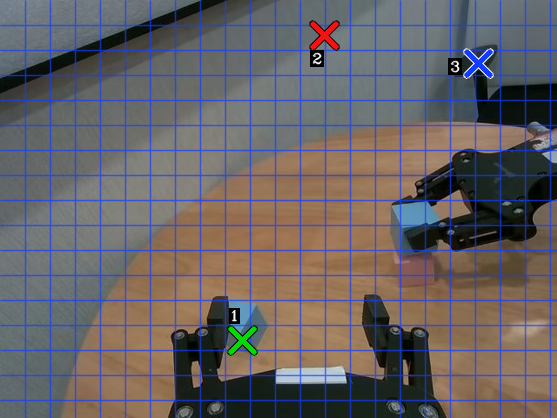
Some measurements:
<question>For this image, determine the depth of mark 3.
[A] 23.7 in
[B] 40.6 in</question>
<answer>B</answer>
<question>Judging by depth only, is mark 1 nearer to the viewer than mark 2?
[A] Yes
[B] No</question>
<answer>A</answer>
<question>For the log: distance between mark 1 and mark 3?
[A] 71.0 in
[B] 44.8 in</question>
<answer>B</answer>
